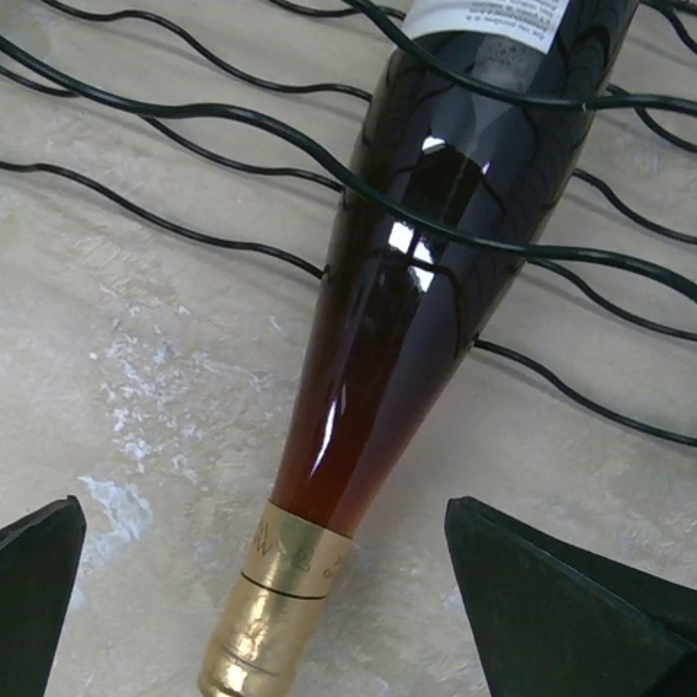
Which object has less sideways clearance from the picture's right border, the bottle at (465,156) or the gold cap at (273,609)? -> The bottle
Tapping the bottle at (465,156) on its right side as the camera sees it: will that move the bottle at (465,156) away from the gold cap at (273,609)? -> No
